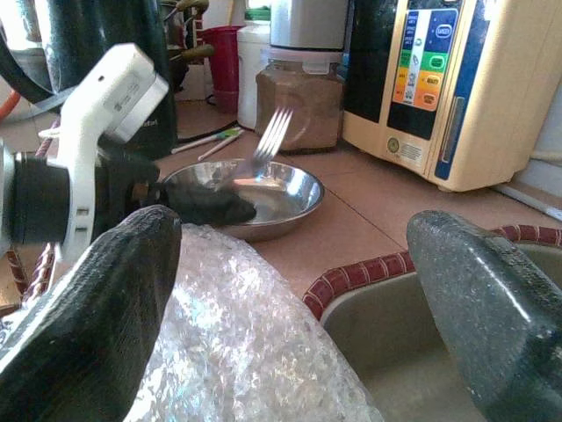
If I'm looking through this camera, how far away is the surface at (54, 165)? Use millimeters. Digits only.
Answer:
184
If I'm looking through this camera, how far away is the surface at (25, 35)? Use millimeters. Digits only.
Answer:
544
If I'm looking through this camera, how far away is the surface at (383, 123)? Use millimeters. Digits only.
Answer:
465
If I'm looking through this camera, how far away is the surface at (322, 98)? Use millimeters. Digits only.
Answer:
510
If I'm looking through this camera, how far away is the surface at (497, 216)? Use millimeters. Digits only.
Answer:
391
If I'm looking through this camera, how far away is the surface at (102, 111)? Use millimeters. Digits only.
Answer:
193
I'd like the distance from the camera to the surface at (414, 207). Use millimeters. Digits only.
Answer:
403
